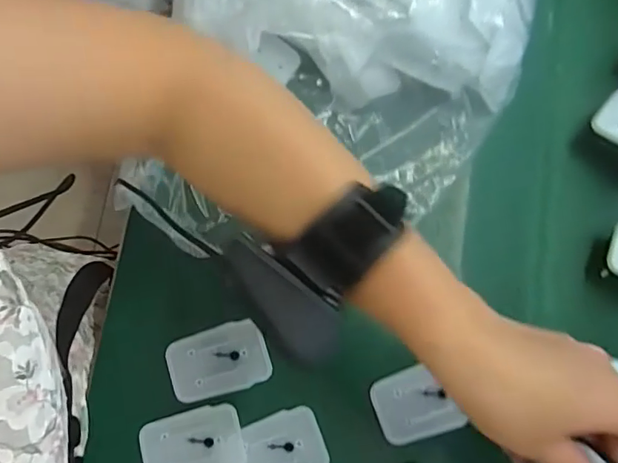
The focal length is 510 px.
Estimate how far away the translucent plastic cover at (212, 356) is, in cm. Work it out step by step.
Edge pixels: (169, 375), (267, 347)
Real size ≈ 7.2 cm
Size in the image = √((267 - 169)² + (375 - 347)²) = 102 px
Distance from the camera = focal length · real size / size in the image = 510 · 7.2 / 102 = 36.0 cm
